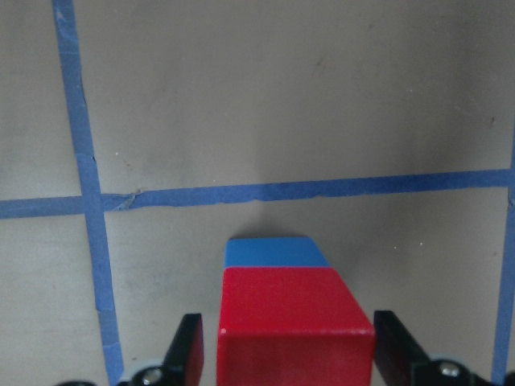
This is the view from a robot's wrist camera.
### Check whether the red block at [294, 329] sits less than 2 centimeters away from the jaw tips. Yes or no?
no

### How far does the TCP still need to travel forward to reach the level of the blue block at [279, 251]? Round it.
That'd be 3 centimeters.

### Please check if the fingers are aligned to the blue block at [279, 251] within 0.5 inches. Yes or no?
no

